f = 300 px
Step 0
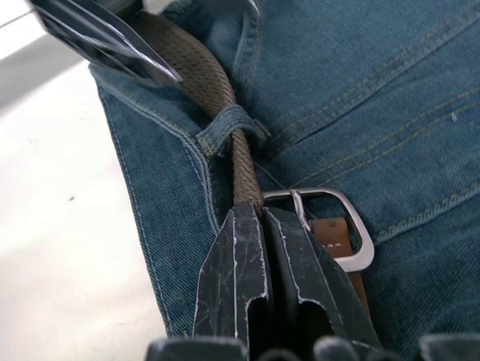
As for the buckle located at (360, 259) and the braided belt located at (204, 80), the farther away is the braided belt.
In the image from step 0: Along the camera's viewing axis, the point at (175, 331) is 0.115 metres out.
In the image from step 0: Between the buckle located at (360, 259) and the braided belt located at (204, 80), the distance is 0.099 metres.
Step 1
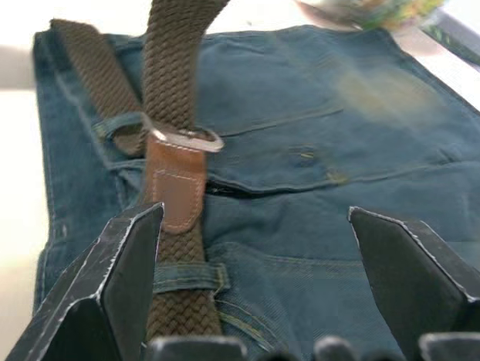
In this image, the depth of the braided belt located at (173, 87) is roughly 0.189 metres.
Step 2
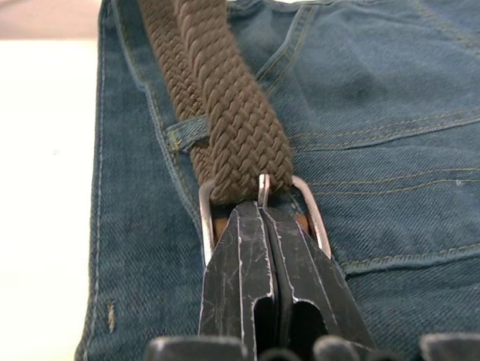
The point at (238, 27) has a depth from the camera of 0.199 metres.
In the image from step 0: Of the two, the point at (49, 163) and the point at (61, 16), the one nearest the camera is the point at (61, 16).
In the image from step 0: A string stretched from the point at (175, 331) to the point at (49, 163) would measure 0.130 metres.
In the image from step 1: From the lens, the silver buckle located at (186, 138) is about 0.184 metres away.
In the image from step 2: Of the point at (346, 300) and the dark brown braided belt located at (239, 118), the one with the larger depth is the dark brown braided belt located at (239, 118).
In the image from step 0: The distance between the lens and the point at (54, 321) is 0.139 metres.
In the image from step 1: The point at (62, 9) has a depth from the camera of 0.298 metres.
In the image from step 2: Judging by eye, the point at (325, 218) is 0.107 metres from the camera.
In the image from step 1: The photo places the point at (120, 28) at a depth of 0.302 metres.
